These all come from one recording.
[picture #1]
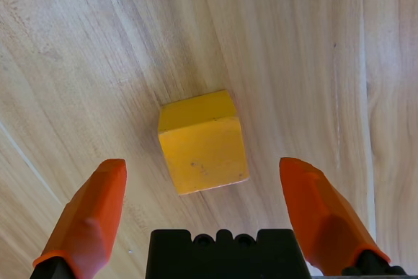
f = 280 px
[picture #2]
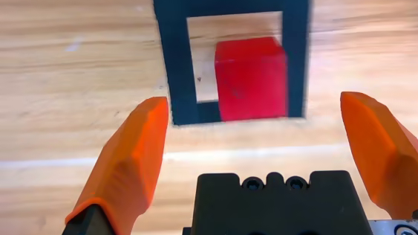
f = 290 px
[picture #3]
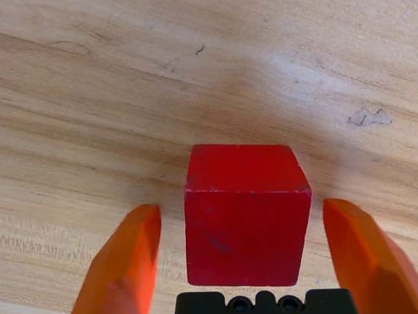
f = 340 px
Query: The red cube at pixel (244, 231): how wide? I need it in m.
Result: 0.039
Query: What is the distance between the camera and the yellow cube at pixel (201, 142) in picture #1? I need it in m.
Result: 0.140
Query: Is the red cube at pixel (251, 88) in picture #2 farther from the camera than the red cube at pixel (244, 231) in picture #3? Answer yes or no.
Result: yes
